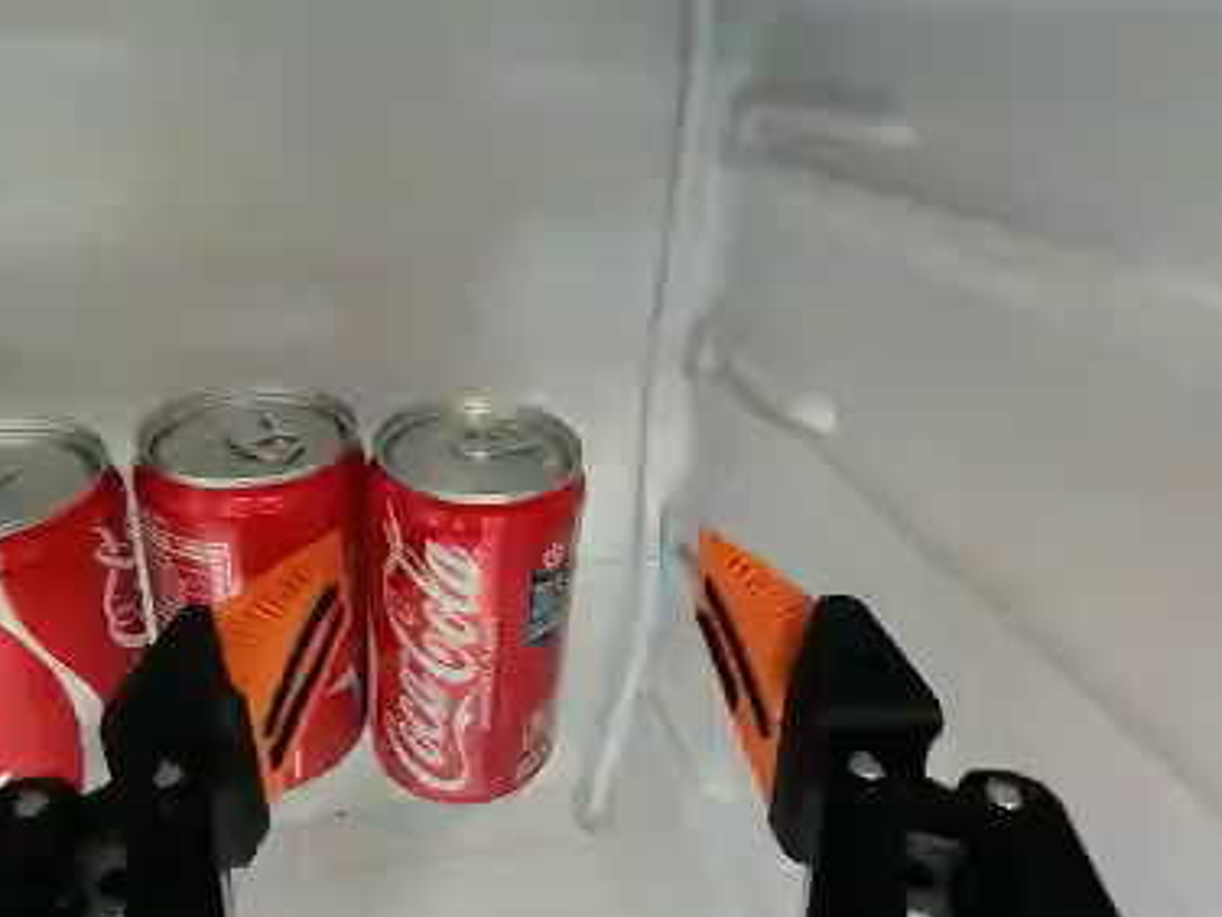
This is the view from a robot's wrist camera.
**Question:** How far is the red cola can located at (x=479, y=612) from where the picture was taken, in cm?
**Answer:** ~19.0 cm

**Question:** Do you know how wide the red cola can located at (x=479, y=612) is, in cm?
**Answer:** ~5.1 cm

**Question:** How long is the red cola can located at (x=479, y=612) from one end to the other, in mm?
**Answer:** ~113 mm

